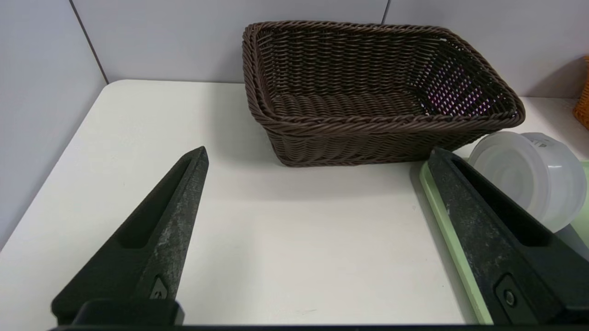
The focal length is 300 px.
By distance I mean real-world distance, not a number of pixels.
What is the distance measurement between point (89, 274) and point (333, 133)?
0.237m

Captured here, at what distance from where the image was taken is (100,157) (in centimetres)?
35.5

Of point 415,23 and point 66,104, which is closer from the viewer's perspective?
point 66,104

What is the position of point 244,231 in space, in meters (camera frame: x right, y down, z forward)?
(-0.048, 0.070, 0.305)

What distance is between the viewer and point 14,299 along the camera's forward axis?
0.249m

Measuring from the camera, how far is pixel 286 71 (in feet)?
1.395

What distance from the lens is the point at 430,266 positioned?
29.4cm

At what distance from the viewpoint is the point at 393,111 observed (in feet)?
1.449

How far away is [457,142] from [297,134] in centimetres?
20.0

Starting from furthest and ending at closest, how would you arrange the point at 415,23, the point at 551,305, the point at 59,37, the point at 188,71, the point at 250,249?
the point at 188,71 > the point at 415,23 > the point at 59,37 > the point at 250,249 > the point at 551,305

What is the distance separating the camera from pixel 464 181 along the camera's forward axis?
0.096 metres

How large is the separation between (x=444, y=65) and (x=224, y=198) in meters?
0.353

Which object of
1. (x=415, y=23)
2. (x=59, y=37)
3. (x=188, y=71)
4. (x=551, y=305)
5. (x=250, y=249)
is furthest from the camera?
(x=188, y=71)

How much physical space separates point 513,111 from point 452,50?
140 millimetres

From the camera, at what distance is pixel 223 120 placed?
0.412m

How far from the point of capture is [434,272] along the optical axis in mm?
291

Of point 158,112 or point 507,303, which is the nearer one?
point 507,303

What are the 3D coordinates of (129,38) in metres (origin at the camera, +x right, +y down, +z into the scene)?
(-0.226, -0.174, 0.411)

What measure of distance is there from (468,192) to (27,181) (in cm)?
39.7

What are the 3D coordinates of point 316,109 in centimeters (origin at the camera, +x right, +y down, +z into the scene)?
(3.6, -7.7, 42.8)

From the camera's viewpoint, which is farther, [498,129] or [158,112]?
[158,112]

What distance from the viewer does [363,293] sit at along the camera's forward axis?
10.77 inches

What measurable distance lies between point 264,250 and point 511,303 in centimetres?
24.0
